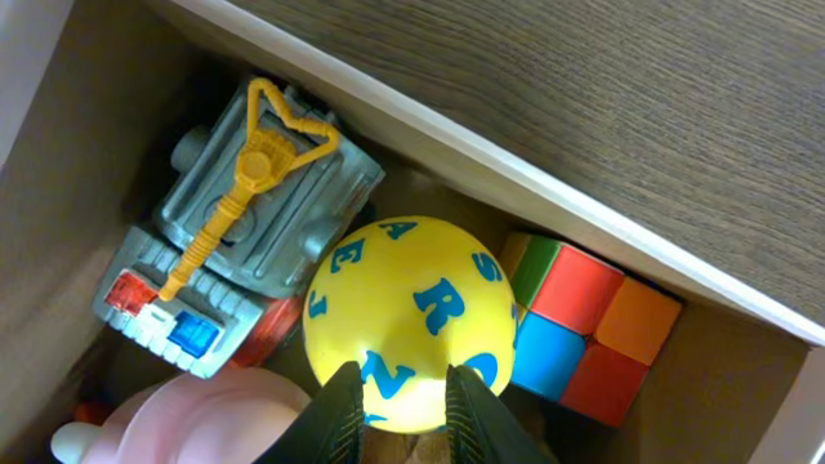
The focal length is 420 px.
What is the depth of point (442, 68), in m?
0.180
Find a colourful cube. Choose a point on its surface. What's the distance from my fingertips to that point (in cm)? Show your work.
Where the fingertips would meet: pixel (407, 384), depth ≈ 9.5 cm
Colourful cube: pixel (609, 378), depth ≈ 14.1 cm
Forward = object depth - fingertip depth = 14.1 - 9.5 = 4.6 cm
Right of the fingertips ≈ 6.8 cm
Down from the fingertips ≈ 1.5 cm
Total distance = √(forward² + right² + down²) = √(4.6² + 6.8² + 1.5²) = 8.3 cm
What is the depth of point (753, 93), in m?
0.191
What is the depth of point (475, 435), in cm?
6.7
